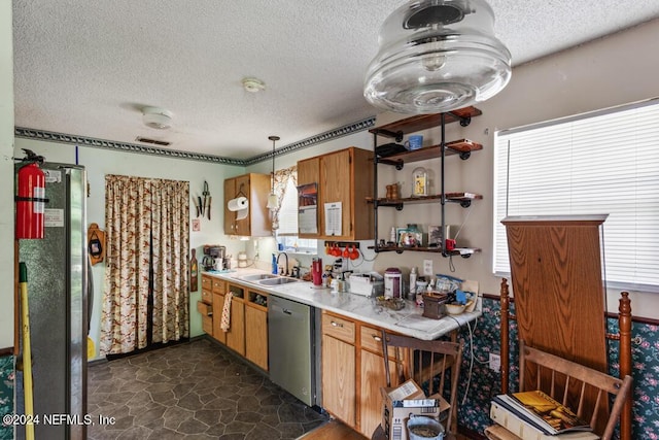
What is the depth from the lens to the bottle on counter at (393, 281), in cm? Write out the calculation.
Edges: (392, 267), (393, 298)
True size parallel to the image plane ≈ 25.5 cm
Apparent size = sqrt((393 - 392)^2 + (298 - 267)^2) = 31 px
Focal length ≈ 310 px
Depth = focal length * true size / apparent size = 310 * 25.5 / 31 = 255.0 cm
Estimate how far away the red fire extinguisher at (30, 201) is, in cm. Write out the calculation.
Edges: (31, 162), (29, 239)
True size parallel to the image plane ≈ 29.0 cm
Apparent size = sqrt((31 - 29)^2 + (239 - 162)^2) = 77 px
Depth = focal length * true size / apparent size = 310 * 29.0 / 77 = 116.8 cm
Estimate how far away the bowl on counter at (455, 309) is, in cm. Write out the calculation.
Edges: (445, 308), (465, 308)
True size parallel to the image plane ≈ 13.2 cm
Apparent size = 465 - 445 = 20 px
Depth = focal length * true size / apparent size = 310 * 13.2 / 20 = 204.6 cm
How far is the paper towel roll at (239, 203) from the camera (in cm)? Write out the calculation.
Edges: (227, 206), (248, 201)
True size parallel to the image plane ≈ 28.6 cm
Apparent size = sqrt((248 - 227)^2 + (206 - 201)^2) = 22 px
Depth = focal length * true size / apparent size = 310 * 28.6 / 22 = 403.0 cm
